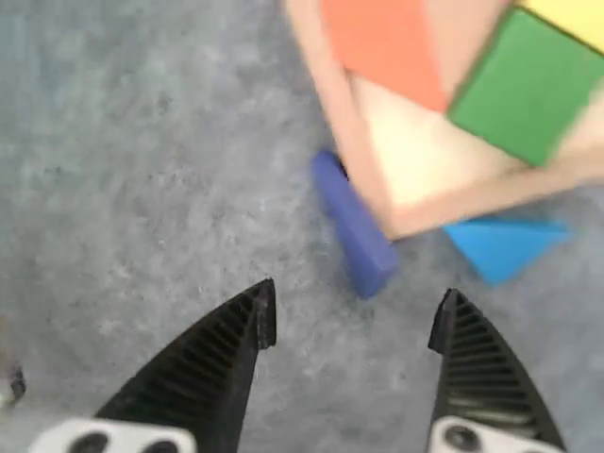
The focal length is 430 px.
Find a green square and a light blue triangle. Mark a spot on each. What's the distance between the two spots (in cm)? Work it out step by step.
Green square: at (534, 79), depth ≈ 13.0 cm
Light blue triangle: at (499, 245), depth ≈ 16.3 cm
Offset in the image plane ≈ 5.2 cm
Depth offset = 16.3 - 13.0 = 3.3 cm
Distance = √(offset in the image plane² + depth offset²) = √(5.2² + 3.3²) = 6.2 cm
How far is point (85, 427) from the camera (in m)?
0.072
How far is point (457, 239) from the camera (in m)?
0.162
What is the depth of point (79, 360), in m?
0.200
